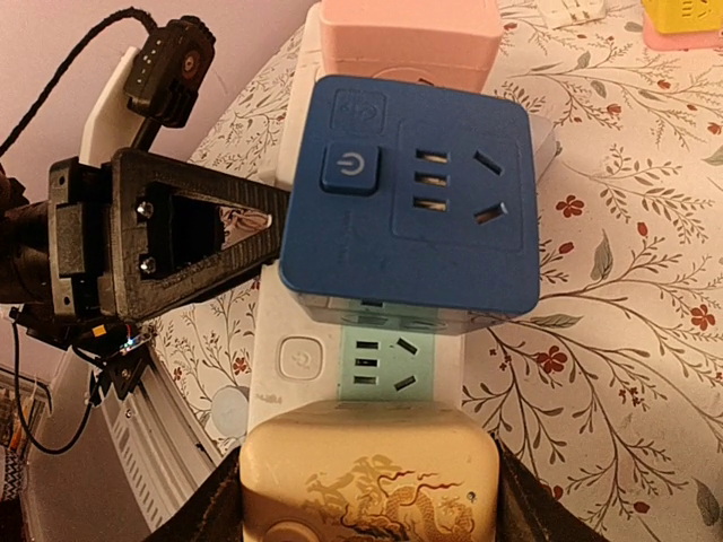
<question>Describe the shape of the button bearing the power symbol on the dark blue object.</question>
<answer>Square with rounded corners</answer>
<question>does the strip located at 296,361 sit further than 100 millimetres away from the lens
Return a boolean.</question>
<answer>true</answer>
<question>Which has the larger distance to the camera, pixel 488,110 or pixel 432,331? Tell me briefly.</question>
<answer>That's pixel 432,331.</answer>
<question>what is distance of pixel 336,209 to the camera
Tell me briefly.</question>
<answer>I'd estimate 83 millimetres.</answer>
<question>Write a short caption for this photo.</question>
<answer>A black robotic gripper is beside a blue socket cube above a floral-patterned surface.</answer>
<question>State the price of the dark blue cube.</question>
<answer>Can't tell from the photo</answer>
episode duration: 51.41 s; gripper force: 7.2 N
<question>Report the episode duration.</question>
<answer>The episode duration is 51.41 s.</answer>
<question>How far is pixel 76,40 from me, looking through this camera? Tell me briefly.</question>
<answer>409 millimetres or so.</answer>
